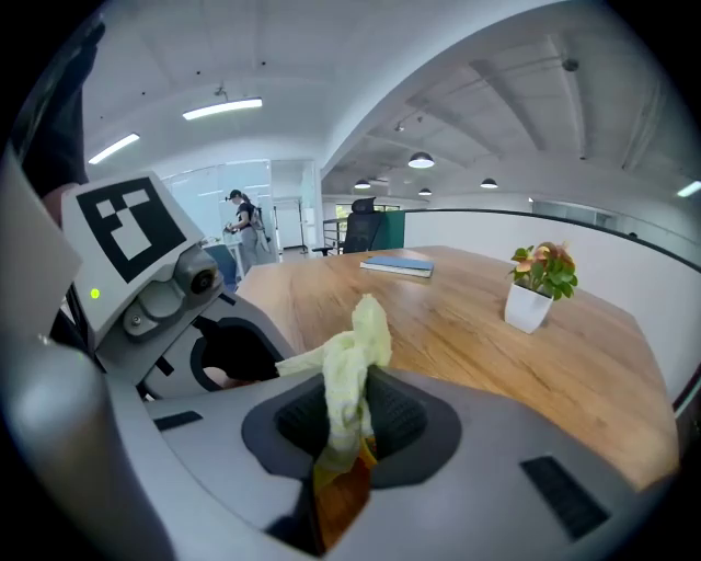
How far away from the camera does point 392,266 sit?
47.6 cm

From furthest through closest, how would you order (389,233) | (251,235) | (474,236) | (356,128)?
(251,235) → (356,128) → (389,233) → (474,236)

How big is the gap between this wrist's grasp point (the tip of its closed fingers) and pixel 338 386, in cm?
2.7

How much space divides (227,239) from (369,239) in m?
2.507

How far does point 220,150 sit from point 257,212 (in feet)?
6.517

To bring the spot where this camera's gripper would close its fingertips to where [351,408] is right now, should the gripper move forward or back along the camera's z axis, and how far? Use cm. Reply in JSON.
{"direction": "back", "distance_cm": 2.5}

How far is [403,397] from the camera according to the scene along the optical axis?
65 mm

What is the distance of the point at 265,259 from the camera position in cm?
262.1

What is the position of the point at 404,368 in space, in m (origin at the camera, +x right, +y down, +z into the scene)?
(0.055, 0.092, 0.162)

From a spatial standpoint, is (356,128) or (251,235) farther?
(251,235)

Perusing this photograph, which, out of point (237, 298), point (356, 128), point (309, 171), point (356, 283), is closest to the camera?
point (237, 298)

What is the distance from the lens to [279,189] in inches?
149.32

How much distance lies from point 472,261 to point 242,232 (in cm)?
276.8

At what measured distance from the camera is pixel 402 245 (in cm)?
135.1

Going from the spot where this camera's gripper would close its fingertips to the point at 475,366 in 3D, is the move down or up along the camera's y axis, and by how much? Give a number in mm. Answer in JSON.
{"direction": "down", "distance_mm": 42}

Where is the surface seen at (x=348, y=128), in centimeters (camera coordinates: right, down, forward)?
(-6.9, -219.1, 184.8)

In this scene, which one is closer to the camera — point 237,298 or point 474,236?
point 237,298

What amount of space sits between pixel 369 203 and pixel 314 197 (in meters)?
2.380

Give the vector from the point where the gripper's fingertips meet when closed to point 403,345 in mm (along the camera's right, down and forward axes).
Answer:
(69, 26, 89)

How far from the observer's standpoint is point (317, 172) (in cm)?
323.0

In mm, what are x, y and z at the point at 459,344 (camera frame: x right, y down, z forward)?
(138, 81, 187)

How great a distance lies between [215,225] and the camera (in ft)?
9.030

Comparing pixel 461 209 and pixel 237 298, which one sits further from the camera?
pixel 461 209

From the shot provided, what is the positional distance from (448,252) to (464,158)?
5490 mm

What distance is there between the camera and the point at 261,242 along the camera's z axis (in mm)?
2453

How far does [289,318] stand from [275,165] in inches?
166.29

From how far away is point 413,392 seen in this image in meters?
0.065
